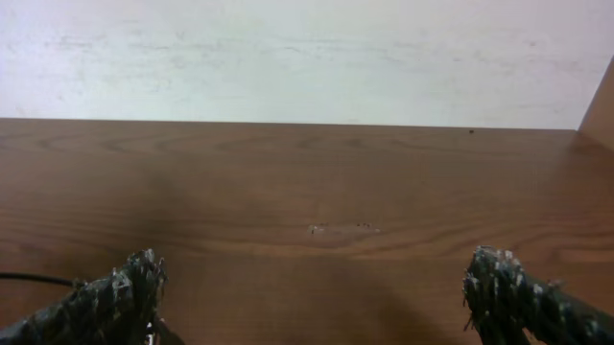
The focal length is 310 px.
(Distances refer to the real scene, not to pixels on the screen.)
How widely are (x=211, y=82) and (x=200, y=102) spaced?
4.3cm

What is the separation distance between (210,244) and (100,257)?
0.354 ft

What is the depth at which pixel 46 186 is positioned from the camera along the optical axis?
16.23 inches

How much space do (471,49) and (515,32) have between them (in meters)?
0.070

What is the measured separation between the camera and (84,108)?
23.08 inches

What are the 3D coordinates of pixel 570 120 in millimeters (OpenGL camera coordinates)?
(499, 96, -578)

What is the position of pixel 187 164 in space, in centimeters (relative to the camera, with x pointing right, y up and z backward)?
(-17.4, 1.0, -46.4)

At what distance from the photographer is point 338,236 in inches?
13.27

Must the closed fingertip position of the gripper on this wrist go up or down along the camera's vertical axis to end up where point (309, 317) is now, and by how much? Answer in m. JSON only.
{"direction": "down", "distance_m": 0.086}

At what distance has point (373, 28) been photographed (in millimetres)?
505

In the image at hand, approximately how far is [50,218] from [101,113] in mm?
300

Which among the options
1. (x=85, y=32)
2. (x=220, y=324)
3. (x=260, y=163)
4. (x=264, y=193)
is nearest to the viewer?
(x=220, y=324)

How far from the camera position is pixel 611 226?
353mm

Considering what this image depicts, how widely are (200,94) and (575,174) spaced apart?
2.008ft

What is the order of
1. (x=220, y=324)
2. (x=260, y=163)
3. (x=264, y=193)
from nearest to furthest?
(x=220, y=324) < (x=264, y=193) < (x=260, y=163)

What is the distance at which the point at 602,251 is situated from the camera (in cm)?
32.0

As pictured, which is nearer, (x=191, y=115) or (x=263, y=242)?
(x=263, y=242)

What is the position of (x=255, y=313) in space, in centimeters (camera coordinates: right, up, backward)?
(-4.1, -11.9, -25.9)

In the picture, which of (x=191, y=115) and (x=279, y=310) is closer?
(x=279, y=310)

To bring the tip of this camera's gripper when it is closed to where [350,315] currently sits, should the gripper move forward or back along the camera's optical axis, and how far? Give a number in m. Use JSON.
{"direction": "forward", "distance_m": 0.163}

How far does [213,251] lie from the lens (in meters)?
0.317

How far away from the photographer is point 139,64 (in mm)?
542

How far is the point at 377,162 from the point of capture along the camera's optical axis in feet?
1.547

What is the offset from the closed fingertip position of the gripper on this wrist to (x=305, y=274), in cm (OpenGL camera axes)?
(0.1, -6.3, -19.9)

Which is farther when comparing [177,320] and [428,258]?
[428,258]

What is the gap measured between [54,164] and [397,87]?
565 mm

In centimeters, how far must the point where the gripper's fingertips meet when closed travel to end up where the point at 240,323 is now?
18.7
